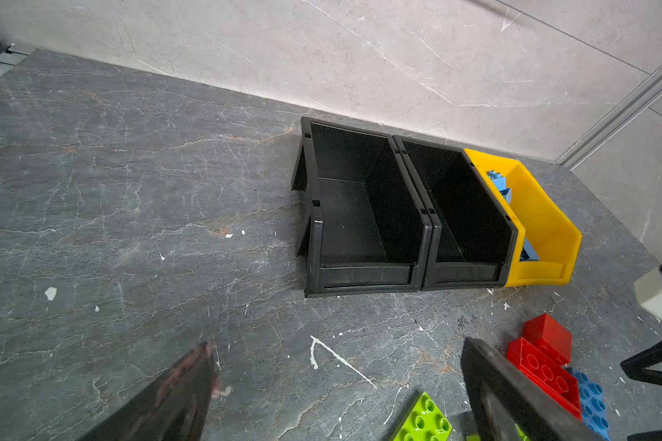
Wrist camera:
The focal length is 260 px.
A point one quarter of the way from the blue lego at (590,389) toward the green brick at (423,430) lies on which side of the blue lego at (590,389), left or right? Answer in JSON.
=> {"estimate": "left"}
Suppose the blue lego at (590,389) slid a tiny bit left within the picture. Would its on-screen distance from the green brick at (423,430) grow? Answer in JSON.
=> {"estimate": "no"}
To look directly at the yellow container at (542,223), should a person facing the camera head-on turn right or left? Answer in JSON.
=> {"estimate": "left"}
